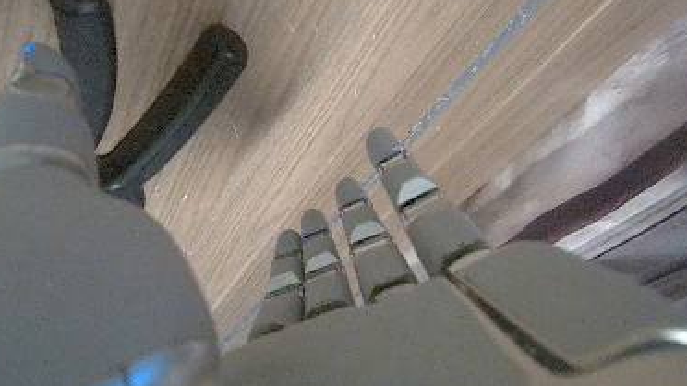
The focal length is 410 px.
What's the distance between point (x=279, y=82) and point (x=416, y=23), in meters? The distance is about 0.091 meters.
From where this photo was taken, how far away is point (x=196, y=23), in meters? About 0.183 meters.
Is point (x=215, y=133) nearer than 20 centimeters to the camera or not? No
